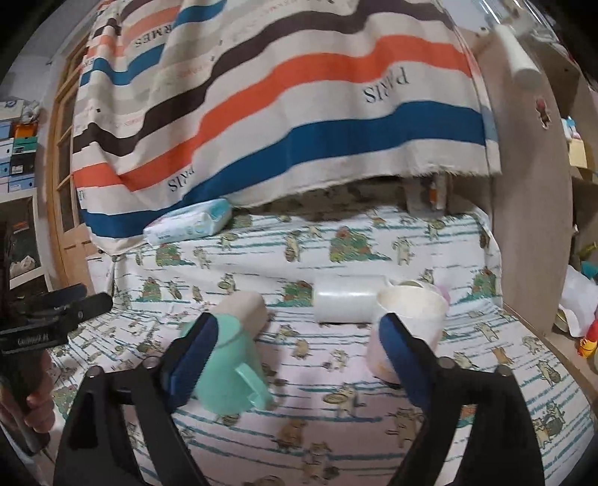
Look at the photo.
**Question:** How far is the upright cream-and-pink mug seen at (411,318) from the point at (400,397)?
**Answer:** 94 mm

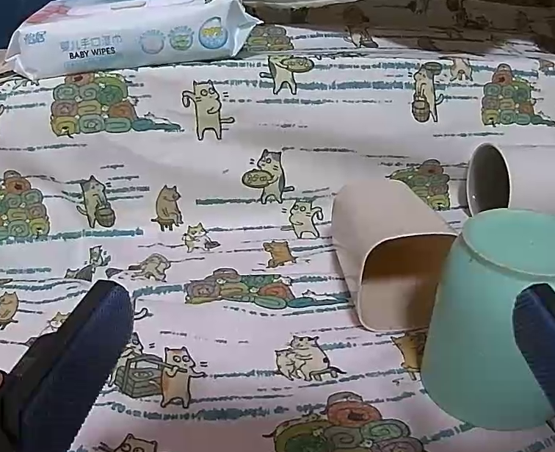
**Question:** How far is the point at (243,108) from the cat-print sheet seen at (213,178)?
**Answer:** 66 mm

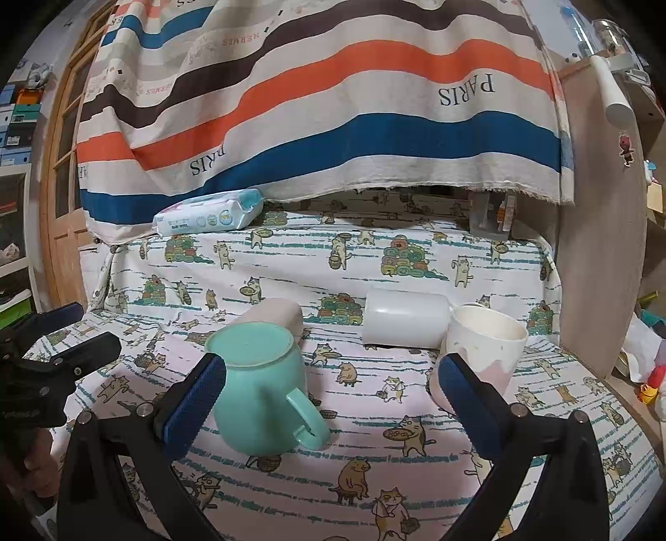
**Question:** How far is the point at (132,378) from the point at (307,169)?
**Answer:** 407 mm

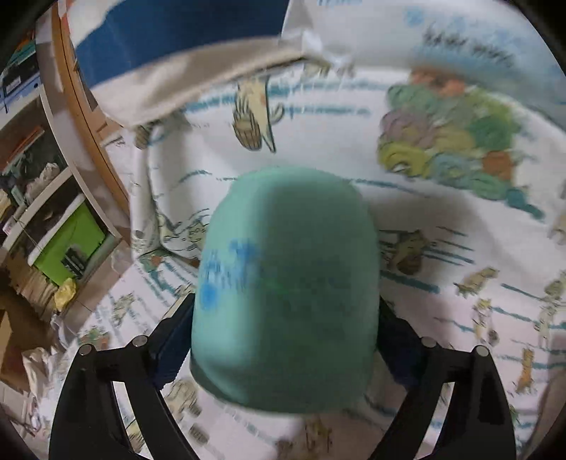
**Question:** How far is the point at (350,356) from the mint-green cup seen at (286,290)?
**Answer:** 36 mm

